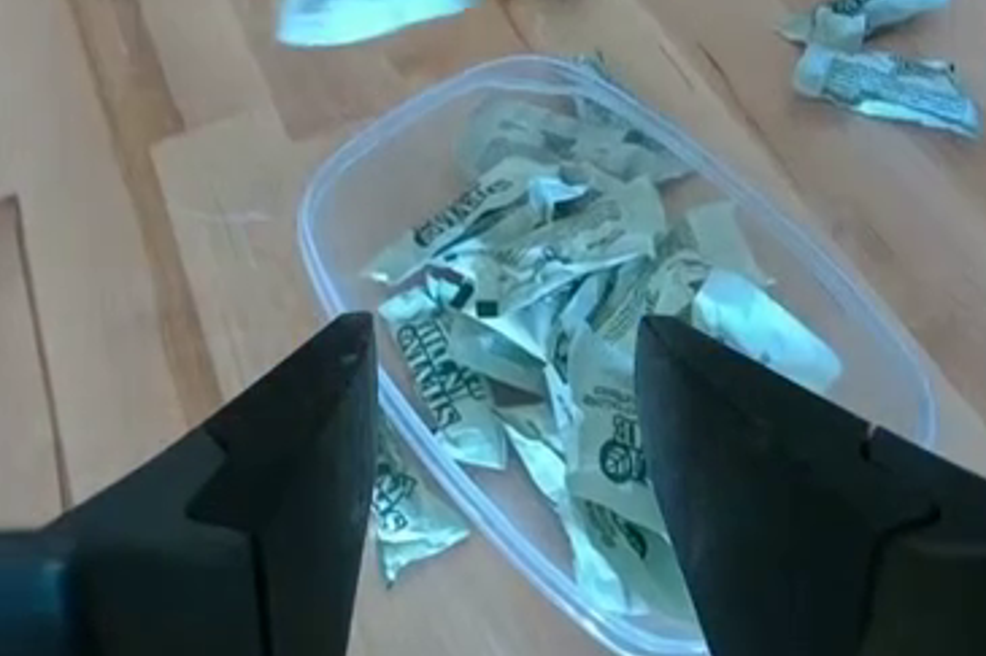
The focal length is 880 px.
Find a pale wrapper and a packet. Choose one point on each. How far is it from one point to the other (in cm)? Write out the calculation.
Pale wrapper: pixel (741, 317), depth ≈ 18.7 cm
Packet: pixel (892, 87), depth ≈ 27.0 cm
Difference in the image plane ≈ 9.8 cm
Depth difference = 27.0 − 18.7 = 8.3 cm
Total distance = √(difference in the image plane² + depth difference²) = √(9.8² + 8.3²) = 12.8 cm
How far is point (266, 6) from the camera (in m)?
0.323
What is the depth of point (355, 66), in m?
0.303
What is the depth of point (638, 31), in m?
0.304
